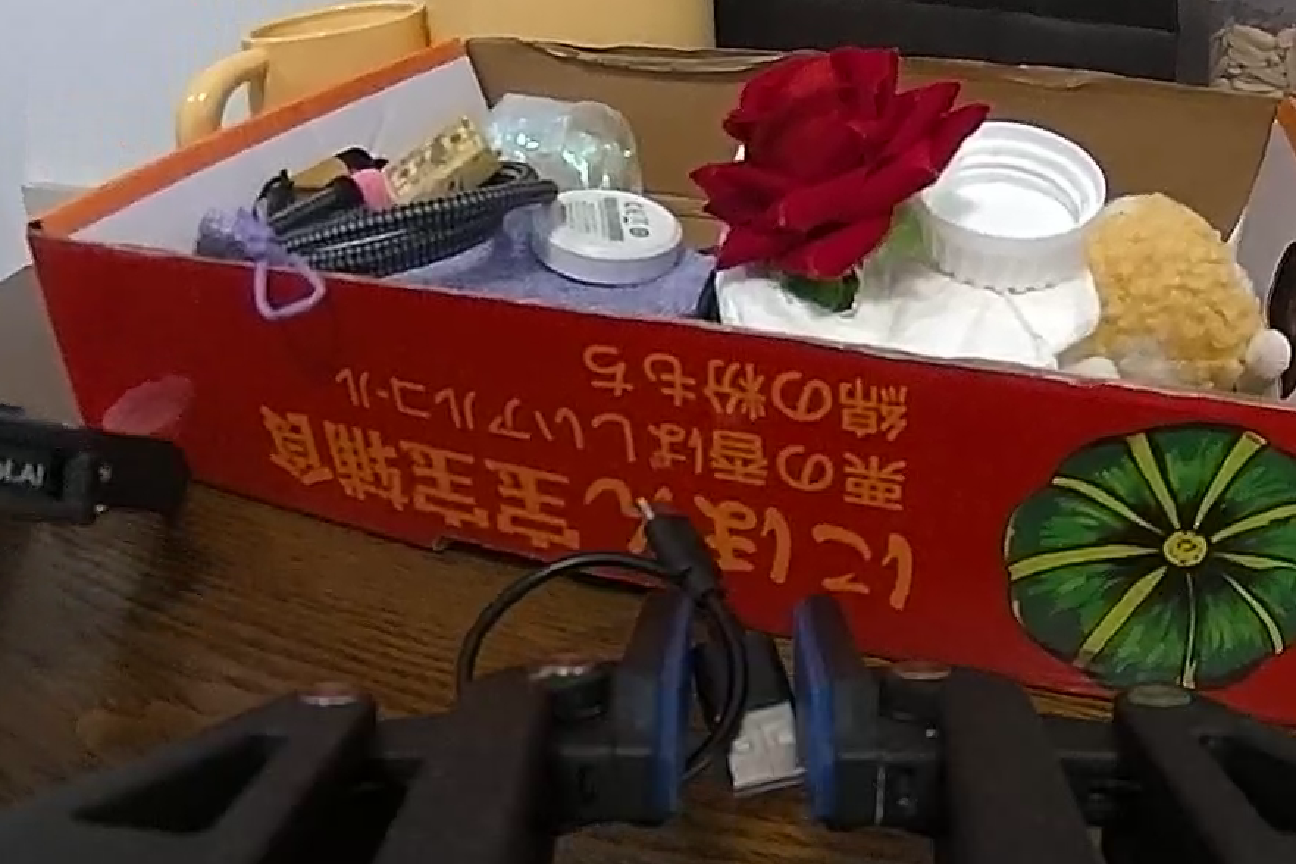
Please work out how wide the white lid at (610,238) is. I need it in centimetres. 4.0 cm.
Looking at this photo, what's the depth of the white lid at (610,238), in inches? 11.2 in.
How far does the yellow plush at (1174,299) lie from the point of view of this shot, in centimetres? 25.0 cm.
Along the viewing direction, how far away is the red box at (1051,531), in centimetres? 18.0 cm.
